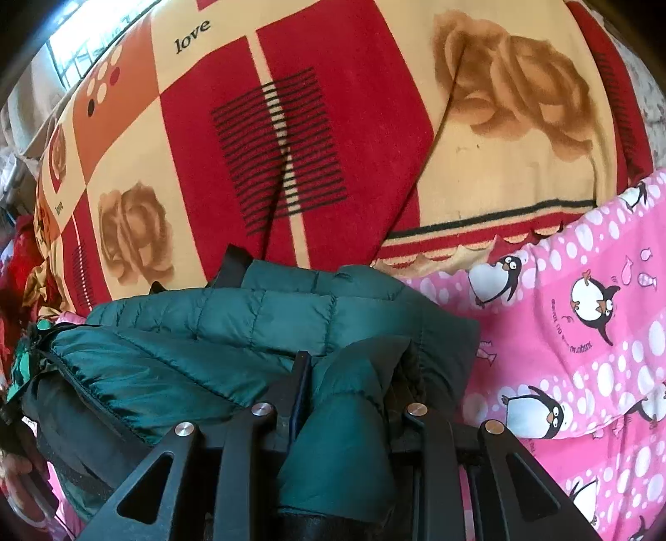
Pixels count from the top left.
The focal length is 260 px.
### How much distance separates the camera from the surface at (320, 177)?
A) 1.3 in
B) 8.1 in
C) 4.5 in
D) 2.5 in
B

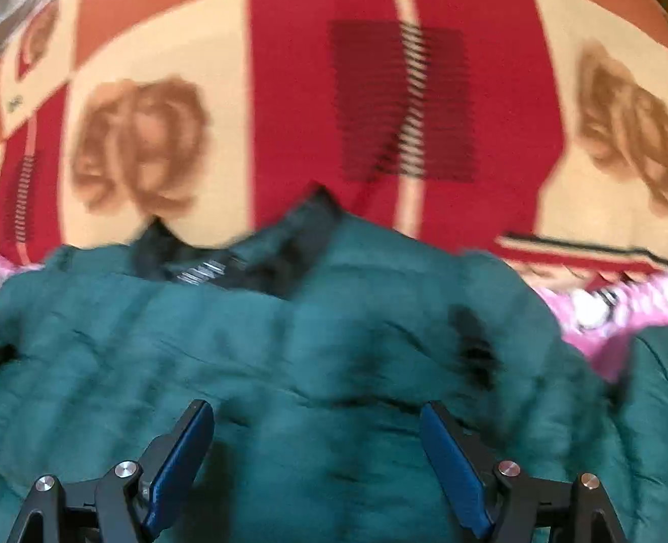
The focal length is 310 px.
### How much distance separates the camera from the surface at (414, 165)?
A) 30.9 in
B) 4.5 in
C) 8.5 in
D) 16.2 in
C

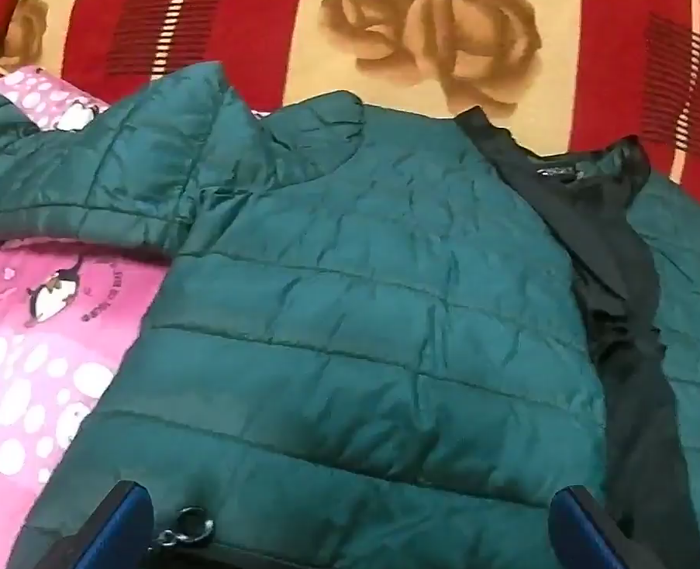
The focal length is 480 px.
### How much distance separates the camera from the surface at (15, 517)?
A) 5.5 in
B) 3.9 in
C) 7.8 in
A

